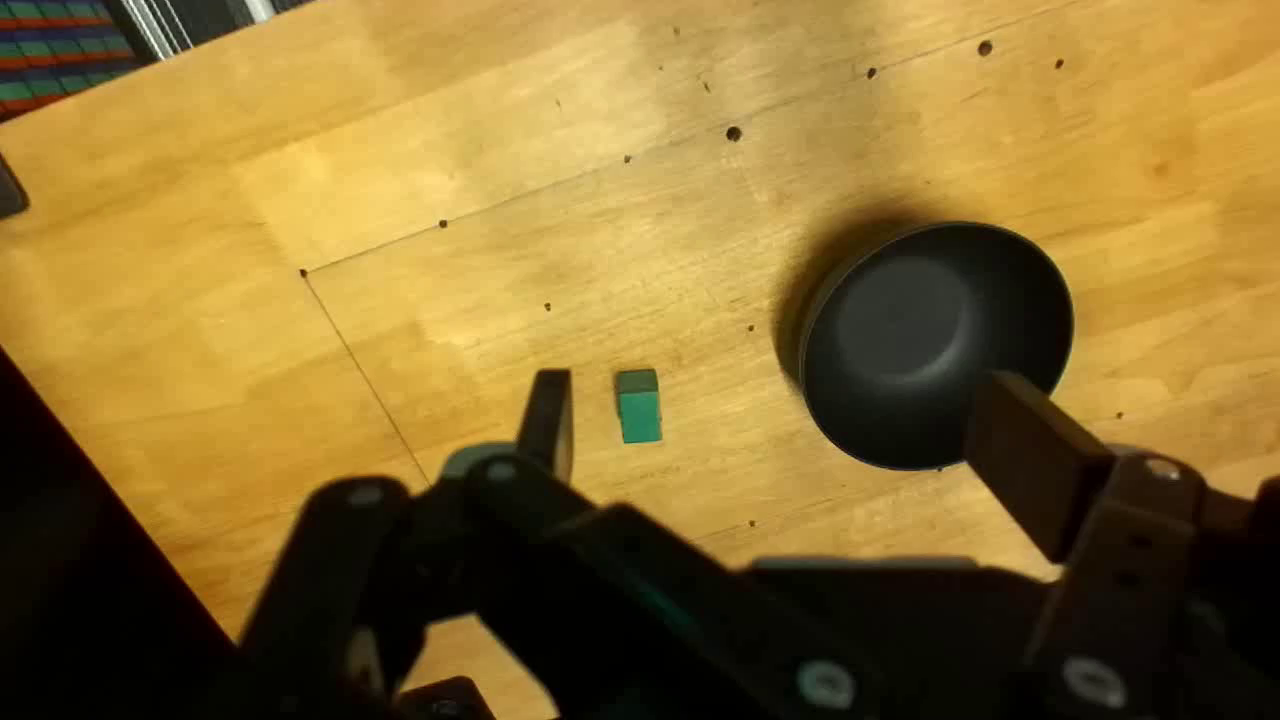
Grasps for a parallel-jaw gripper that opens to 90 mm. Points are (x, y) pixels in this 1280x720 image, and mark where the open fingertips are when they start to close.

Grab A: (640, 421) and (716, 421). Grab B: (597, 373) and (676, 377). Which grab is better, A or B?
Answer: B

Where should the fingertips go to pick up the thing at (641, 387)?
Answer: [[606, 401], [671, 398]]

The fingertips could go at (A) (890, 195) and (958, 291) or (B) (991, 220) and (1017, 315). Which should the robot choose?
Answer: A

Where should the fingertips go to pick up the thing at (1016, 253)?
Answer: [[957, 302], [1037, 231]]

